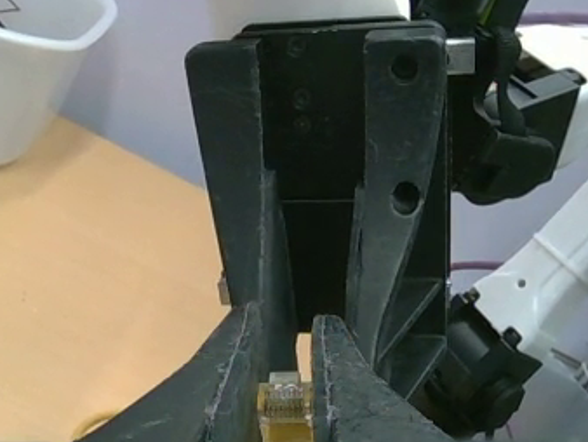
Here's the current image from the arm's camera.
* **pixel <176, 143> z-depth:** 83.7 cm
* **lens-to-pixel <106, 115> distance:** 83.4 cm
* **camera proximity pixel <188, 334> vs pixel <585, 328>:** Pixel <188, 334>
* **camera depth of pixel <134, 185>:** 74.6 cm
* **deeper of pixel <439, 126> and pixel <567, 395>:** Pixel <567, 395>
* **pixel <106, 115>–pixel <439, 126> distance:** 71.2 cm
